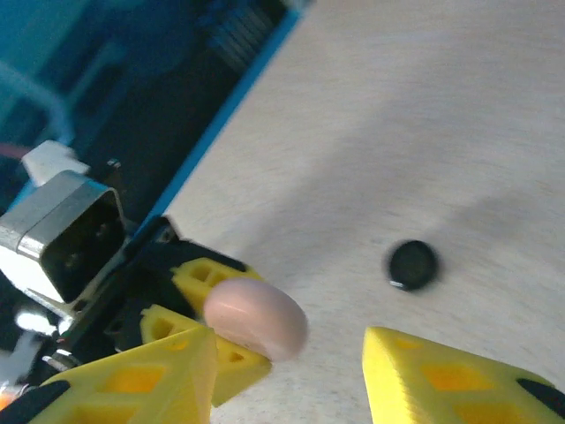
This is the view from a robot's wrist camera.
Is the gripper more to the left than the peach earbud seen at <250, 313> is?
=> no
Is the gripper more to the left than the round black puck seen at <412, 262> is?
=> yes
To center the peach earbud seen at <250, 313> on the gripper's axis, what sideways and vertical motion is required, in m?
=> left by 0.02 m; down by 0.03 m
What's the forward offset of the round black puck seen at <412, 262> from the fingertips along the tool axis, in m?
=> 0.19 m
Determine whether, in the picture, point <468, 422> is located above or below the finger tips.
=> below
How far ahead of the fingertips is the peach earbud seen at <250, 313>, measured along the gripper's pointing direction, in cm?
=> 4 cm
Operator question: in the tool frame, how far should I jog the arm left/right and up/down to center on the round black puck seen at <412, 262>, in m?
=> right by 0.11 m; down by 0.10 m
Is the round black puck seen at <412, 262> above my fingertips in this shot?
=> yes
